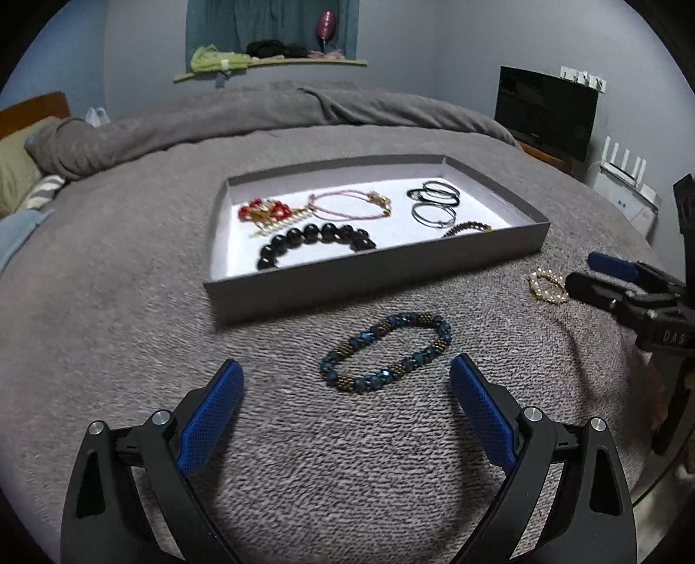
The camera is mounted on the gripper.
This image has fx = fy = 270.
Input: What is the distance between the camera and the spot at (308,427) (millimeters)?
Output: Its depth is about 104 mm.
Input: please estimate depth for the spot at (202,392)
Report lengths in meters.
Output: 0.083 m, roughly.
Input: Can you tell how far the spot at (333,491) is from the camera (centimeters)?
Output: About 8.2 cm from the camera.
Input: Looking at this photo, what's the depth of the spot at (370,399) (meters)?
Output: Looks like 0.116 m.
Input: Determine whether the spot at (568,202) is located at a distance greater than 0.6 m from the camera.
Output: no
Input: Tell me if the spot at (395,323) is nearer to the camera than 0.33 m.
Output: yes
